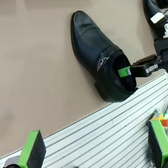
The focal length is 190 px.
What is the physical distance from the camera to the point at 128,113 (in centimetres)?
81.6

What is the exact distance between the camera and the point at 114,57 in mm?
479

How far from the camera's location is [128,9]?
0.67 meters

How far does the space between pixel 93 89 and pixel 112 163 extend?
0.38m

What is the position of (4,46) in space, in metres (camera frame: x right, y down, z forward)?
(-0.179, -0.083, 0.409)

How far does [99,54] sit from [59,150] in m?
0.34

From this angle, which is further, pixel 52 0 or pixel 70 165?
pixel 70 165

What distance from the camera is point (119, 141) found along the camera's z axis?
778mm

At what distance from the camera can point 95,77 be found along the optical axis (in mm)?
510

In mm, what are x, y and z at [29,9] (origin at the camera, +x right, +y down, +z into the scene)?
(-138, -185, 448)

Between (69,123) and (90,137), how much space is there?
0.23 meters

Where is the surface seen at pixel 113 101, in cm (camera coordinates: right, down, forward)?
(8.2, 4.9, 52.9)

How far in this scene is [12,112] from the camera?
40.8 cm

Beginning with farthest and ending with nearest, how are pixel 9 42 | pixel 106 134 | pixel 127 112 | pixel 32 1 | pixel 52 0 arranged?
pixel 127 112 → pixel 106 134 → pixel 52 0 → pixel 32 1 → pixel 9 42

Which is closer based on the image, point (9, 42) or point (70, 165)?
point (9, 42)

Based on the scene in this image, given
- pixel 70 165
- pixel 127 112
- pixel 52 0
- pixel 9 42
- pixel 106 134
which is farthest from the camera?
pixel 127 112

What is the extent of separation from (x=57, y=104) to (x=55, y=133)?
0.18 meters

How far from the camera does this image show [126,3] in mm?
666

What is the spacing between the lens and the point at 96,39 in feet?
1.63

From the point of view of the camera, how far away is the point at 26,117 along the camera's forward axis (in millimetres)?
425

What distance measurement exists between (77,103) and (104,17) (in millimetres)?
289

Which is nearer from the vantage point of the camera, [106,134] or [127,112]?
[106,134]
